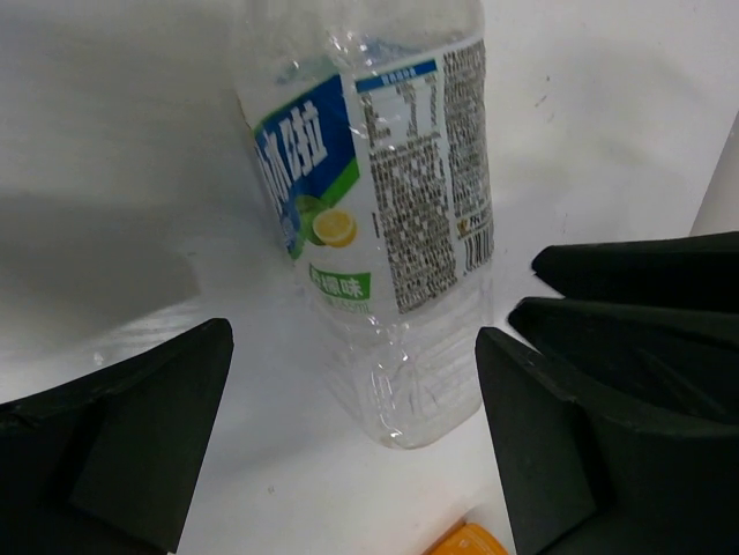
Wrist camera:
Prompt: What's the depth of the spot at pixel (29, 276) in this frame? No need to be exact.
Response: Approx. 13 cm.

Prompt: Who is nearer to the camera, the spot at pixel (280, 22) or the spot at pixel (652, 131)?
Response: The spot at pixel (280, 22).

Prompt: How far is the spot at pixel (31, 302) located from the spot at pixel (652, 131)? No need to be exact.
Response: Approx. 37 cm.

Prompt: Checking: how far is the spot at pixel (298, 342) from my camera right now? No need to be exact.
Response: Approx. 19 cm.

